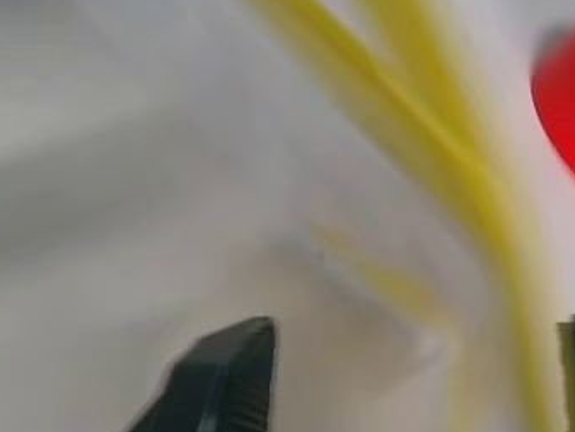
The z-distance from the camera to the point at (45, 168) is 0.167 m.
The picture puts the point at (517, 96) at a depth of 0.319 m.
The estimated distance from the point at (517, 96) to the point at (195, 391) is 0.285 m.
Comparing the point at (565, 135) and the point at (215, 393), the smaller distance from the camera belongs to the point at (215, 393).
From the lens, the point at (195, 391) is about 0.074 m away.
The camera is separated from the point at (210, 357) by 0.080 m.
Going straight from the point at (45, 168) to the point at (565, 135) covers 0.238 m.
